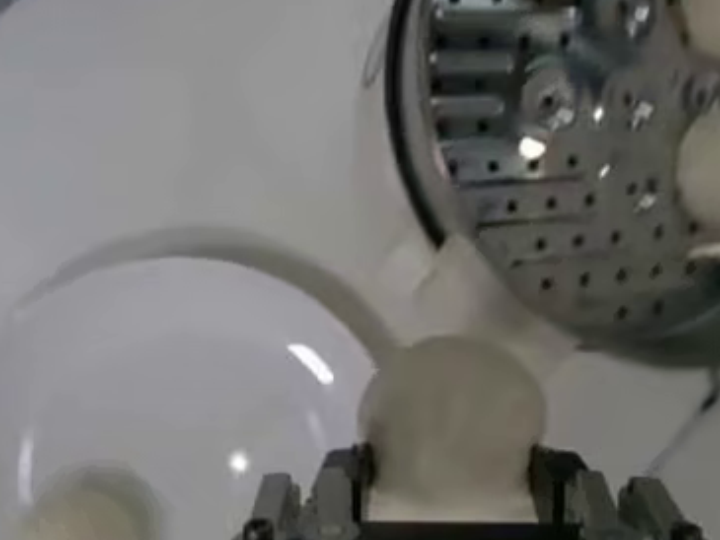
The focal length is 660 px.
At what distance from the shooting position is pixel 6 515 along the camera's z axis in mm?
450

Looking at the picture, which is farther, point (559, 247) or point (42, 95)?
point (42, 95)

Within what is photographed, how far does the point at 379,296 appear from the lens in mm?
502

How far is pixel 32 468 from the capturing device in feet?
1.489

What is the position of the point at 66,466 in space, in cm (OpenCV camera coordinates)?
(-20.0, 13.5, 45.8)

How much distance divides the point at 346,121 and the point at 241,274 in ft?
0.462

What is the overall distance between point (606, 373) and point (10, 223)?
46.2 cm

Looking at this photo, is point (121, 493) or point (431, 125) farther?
point (121, 493)

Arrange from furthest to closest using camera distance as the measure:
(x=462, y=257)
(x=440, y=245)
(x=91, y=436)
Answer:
1. (x=91, y=436)
2. (x=440, y=245)
3. (x=462, y=257)

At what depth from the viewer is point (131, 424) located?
46.5cm

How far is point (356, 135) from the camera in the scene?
502 millimetres

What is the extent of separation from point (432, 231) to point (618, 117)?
0.438 feet

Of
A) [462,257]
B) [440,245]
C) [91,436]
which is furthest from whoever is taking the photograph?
[91,436]

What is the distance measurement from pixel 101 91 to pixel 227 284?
157mm

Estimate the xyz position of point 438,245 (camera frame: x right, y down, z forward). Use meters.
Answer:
(0.043, -0.013, 0.351)

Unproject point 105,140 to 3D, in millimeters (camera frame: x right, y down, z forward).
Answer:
(-173, -88, 471)

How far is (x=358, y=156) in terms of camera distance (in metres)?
0.502

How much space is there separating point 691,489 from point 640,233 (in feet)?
0.978

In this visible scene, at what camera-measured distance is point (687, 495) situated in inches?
21.33

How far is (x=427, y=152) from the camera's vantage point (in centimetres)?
31.4

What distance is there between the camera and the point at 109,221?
47.0 cm

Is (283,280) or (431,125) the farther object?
(283,280)

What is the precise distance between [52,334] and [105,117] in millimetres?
151
